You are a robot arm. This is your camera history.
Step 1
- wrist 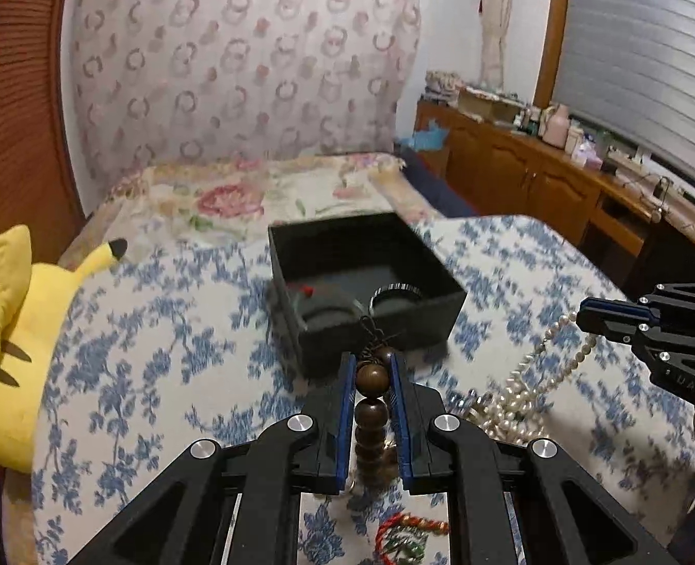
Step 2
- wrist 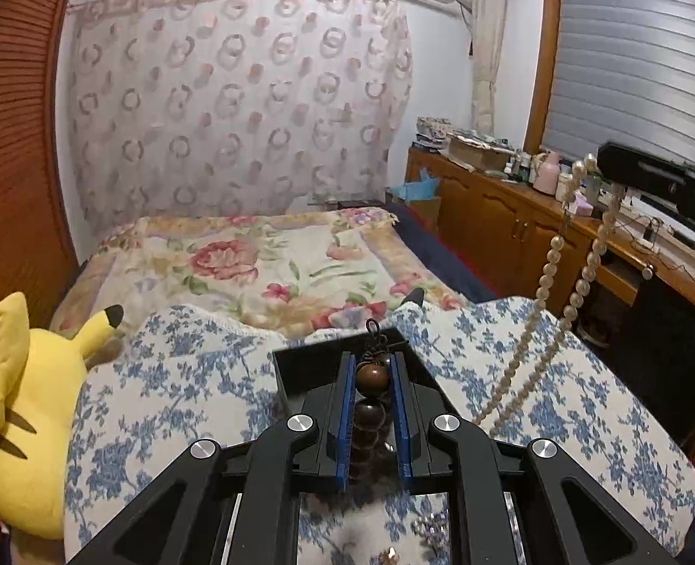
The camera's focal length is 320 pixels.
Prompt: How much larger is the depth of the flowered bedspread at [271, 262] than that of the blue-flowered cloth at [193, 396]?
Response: 31.2 in more distance.

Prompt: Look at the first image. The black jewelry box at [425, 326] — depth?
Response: 9.1 in from the camera.

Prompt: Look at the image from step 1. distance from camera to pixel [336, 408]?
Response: Roughly 3.5 in.

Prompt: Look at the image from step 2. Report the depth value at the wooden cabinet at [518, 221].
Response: 55.6 in or so.

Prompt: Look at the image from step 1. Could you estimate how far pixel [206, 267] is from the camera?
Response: I'd estimate 12.4 in.

